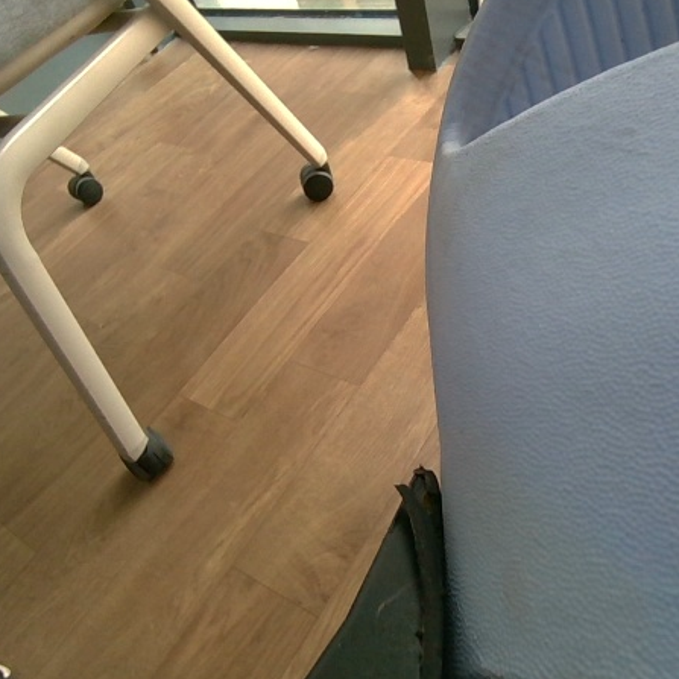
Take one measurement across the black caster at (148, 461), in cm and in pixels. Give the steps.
Actual size ≈ 4.8 cm
Endpoints: (137, 476), (164, 441)
Size in the image = sqrt((164 - 137)^2 + (476 - 441)^2) = 44 px
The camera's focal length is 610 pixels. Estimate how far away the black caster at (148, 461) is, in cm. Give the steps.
Distance = focal length * actual size / size in the image = 610 * 4.8 / 44 = 66.5 cm
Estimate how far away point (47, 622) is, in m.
0.62
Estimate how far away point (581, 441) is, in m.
0.07
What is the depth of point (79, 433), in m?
0.77
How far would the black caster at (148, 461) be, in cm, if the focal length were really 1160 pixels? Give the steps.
Distance = focal length * actual size / size in the image = 1160 * 4.8 / 44 = 126.5 cm
